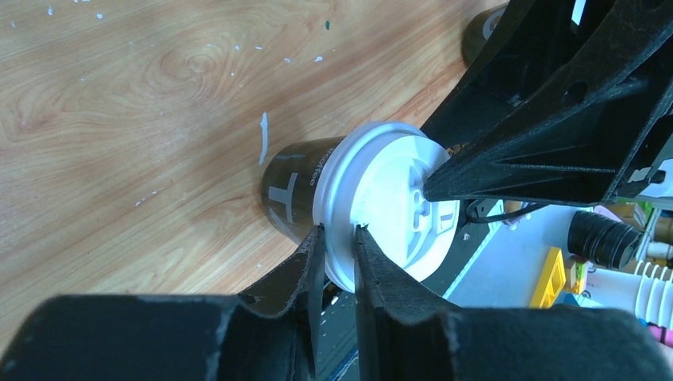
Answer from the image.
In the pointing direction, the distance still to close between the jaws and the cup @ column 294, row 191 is 4.0 centimeters.
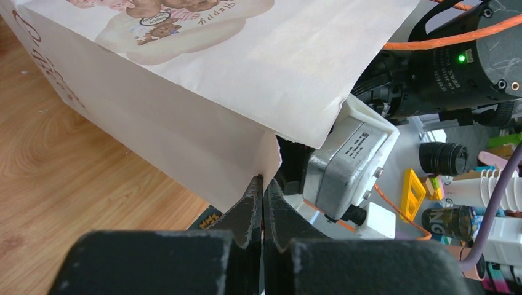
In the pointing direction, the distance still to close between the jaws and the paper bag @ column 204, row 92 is 1.6 centimeters.
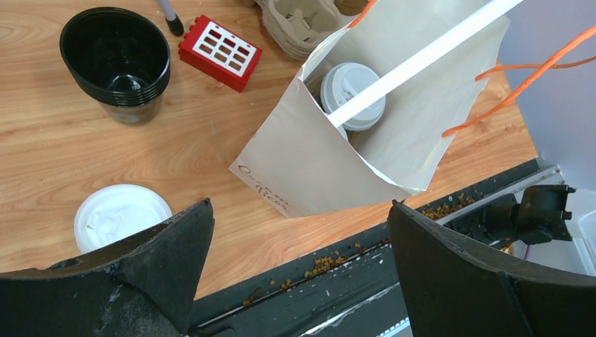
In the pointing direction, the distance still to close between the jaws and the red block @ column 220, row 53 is 30.8 centimeters.
